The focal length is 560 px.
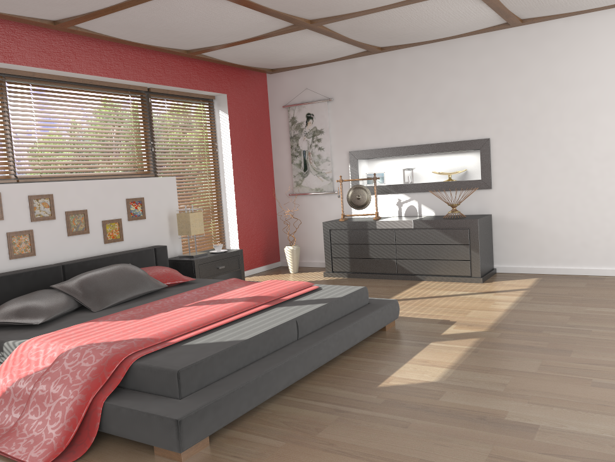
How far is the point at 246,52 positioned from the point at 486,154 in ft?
8.52

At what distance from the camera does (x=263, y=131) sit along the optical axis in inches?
273

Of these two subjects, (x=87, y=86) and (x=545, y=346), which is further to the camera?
(x=87, y=86)

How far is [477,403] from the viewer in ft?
8.52

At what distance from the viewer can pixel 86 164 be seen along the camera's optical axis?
5.08 m

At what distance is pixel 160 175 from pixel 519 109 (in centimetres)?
364

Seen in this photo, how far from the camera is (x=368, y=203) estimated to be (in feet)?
20.0

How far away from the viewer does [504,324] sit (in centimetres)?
384

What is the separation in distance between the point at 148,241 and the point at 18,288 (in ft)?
4.61

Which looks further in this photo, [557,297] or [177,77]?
[177,77]

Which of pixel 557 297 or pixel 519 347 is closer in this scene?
pixel 519 347

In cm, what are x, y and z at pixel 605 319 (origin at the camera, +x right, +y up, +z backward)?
(203, -60, -379)

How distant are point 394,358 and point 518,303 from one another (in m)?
1.60

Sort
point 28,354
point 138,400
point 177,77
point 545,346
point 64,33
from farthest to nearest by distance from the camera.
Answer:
point 177,77 → point 64,33 → point 545,346 → point 28,354 → point 138,400

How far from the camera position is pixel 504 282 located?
206 inches

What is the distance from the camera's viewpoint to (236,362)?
2.73m

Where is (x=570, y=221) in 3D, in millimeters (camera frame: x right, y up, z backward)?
(2512, 87, -5332)

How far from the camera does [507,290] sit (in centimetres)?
490

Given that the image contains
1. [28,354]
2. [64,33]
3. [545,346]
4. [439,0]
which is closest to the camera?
[28,354]

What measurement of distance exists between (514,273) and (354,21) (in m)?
2.93

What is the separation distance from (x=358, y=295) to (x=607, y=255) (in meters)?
2.81

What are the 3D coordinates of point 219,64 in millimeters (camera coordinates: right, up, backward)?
(-978, 1848, -6250)

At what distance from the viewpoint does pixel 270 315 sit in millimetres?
3284
